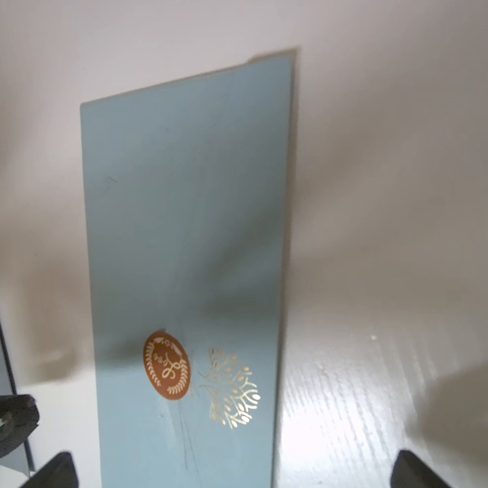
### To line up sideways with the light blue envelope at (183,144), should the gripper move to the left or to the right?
Left

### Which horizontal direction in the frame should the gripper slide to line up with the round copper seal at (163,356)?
Left

